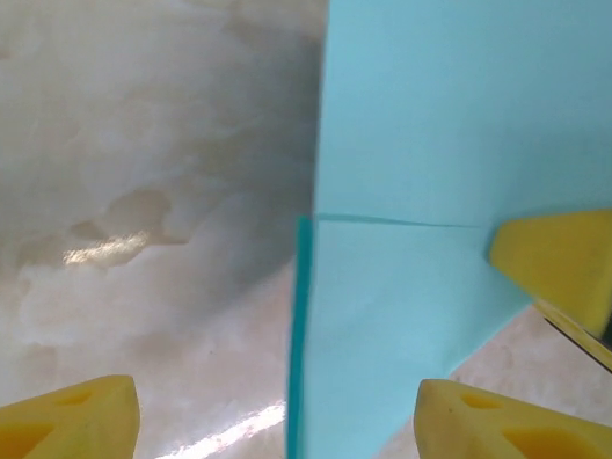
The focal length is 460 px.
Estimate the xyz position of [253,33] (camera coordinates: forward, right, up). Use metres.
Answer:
(0.212, -0.025, 0.092)

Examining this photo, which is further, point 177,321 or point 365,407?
point 177,321

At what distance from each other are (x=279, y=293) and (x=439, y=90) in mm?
114

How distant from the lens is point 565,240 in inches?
4.77

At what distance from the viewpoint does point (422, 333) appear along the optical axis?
5.44 inches

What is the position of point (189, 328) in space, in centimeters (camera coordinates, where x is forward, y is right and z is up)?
(18.8, -4.9, -4.2)

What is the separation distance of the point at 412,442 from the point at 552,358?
0.138 metres

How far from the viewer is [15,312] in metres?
0.154

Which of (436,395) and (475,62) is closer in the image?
(436,395)

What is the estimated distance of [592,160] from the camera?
15.0 cm

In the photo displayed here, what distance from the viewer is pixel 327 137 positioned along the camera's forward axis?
13.3cm

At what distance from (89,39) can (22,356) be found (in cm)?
12.2

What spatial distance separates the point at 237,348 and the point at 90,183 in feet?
0.302

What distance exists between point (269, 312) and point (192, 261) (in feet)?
0.143

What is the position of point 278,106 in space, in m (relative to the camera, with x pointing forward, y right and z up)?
(0.217, -0.013, 0.059)

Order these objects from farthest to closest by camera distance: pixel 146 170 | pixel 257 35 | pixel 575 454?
pixel 257 35
pixel 146 170
pixel 575 454

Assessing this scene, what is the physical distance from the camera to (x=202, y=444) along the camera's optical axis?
0.618ft

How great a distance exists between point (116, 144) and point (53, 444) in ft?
0.447

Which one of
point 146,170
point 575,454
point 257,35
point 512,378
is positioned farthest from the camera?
point 512,378

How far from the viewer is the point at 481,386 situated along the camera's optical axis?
285mm

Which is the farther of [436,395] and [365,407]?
[365,407]

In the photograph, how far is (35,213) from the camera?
159 millimetres

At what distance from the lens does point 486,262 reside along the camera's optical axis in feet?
0.473
